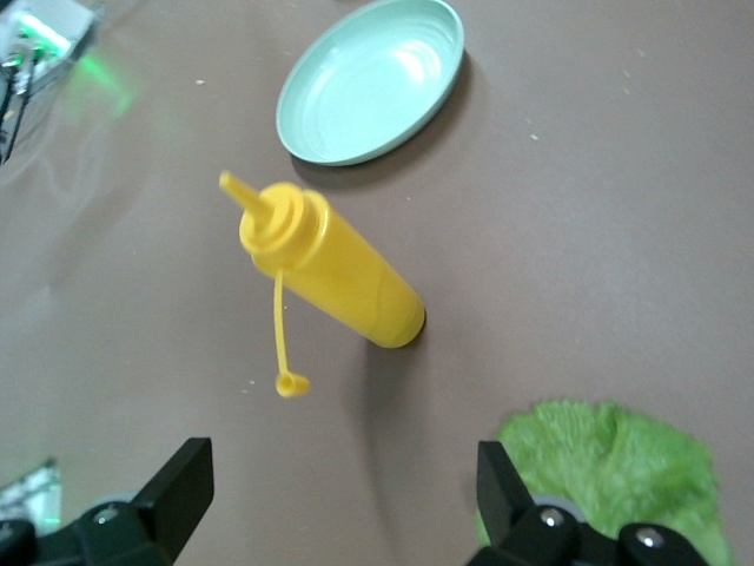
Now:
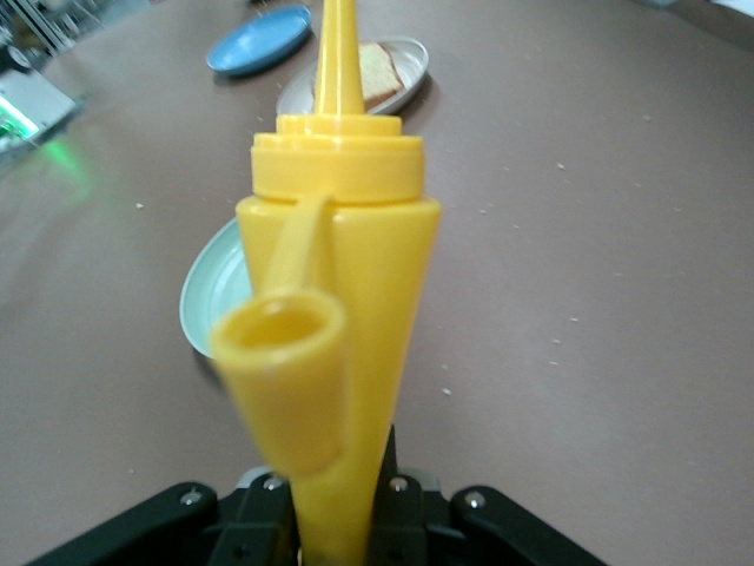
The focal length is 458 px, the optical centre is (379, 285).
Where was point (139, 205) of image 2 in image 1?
[200, 82]
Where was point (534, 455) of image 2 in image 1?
[614, 163]
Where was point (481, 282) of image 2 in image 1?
[544, 53]
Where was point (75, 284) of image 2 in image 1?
[166, 160]
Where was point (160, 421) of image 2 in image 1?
hidden
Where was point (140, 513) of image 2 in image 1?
on the gripper
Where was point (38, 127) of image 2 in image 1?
[69, 43]
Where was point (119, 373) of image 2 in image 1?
[235, 209]
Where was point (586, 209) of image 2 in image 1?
out of view
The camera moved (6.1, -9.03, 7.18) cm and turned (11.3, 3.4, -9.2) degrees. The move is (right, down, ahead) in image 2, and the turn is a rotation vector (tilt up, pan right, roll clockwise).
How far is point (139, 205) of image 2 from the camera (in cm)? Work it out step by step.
Match in image 1: (200, 82)
Lens distortion: small
With the camera's turn undone = (200, 82) rotated by (-11.3, -3.4, 9.2) degrees = (208, 153)
Parallax in x = 208 - 139 = 69 px
Pixels from centre = 208 - 379 = -171 px
Depth = (focal length * move right - pixels from centre * move ahead) / parallax = (458 * 6.1 - (-171) * 7.18) / 69 = (2793.8 - (-1227.78)) / 69 = 4021.58 / 69 = 58.3 cm
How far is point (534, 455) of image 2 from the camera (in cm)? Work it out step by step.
Match in image 1: (614, 163)
Lens distortion: small
With the camera's turn undone = (614, 163) rotated by (-11.3, -3.4, 9.2) degrees = (584, 292)
Parallax in y = 292 - 455 = -163 px
Pixels from centre = 292 - 285 = 7 px
Depth = (focal length * move down - pixels from centre * move ahead) / parallax = (458 * (-9.03) - 7 * 7.18) / (-163) = (-4135.74 - 50.26) / (-163) = -4186 / (-163) = 25.7 cm
